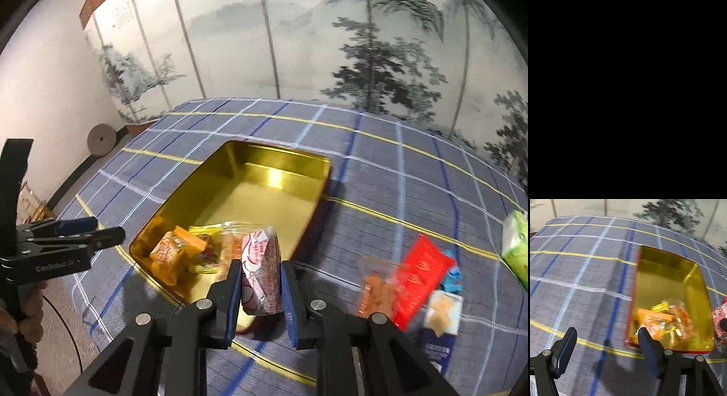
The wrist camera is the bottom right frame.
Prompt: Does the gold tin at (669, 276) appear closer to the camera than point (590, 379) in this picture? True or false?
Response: false

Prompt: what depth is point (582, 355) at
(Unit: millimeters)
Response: 168 mm

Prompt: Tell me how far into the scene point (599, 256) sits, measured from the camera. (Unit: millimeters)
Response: 299 mm

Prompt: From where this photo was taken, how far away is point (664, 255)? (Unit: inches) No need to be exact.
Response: 11 in

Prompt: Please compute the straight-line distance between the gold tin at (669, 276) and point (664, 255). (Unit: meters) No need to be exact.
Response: 0.06 m

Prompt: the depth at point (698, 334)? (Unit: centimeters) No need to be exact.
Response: 22 cm

